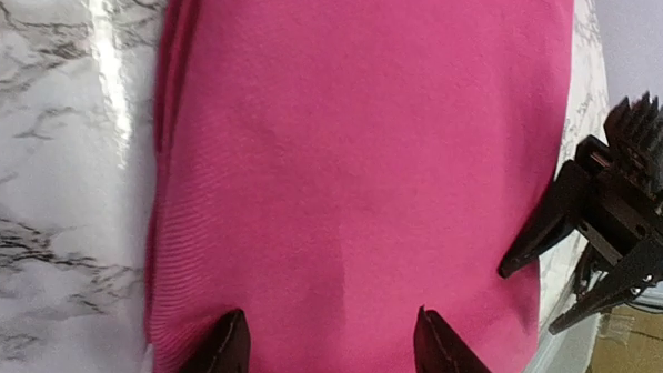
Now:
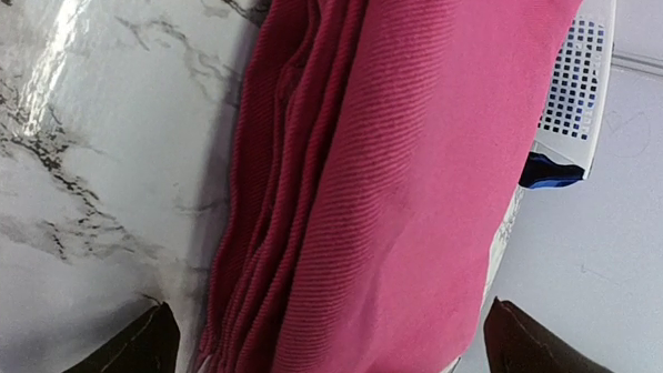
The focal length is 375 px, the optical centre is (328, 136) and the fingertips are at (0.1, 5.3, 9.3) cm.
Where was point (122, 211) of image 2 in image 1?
[119, 256]
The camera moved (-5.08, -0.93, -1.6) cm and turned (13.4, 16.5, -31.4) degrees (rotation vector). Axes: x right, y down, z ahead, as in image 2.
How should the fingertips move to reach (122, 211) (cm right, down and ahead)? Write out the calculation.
Same point in image 1: (119, 256)
Lens distortion: too large to triangulate
Estimated depth ≈ 8.5 cm
Right of the camera ≈ -5.3 cm
Down from the camera ≈ 1.9 cm
From the fingertips = (right, down, depth) - fingertips = (-5.3, 1.9, 8.5) - (0.1, 5.3, 9.3) = (-5.4, -3.4, -0.8) cm
Between the fingers? no
